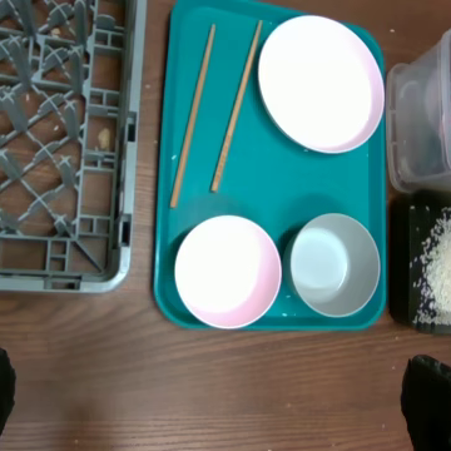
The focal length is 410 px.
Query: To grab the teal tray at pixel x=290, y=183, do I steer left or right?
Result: right
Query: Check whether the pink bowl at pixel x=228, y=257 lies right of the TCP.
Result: Yes.
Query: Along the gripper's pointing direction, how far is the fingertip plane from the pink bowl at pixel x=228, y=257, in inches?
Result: Around 13.0in forward.
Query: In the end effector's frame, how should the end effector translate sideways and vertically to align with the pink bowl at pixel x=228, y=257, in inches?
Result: Go 0.8in right and 6.4in down.
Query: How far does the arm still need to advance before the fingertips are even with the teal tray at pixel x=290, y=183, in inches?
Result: 16.6in or so.
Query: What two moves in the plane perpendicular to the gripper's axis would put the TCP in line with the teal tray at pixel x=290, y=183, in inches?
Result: You'd move 4.0in right and 4.2in down.
